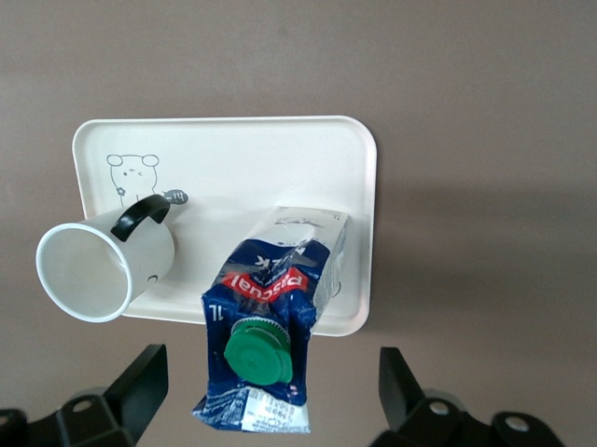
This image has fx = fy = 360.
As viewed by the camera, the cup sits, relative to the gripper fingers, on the left.
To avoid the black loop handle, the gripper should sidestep right.
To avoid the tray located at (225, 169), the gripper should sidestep right.
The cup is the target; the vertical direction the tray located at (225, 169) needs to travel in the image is down.
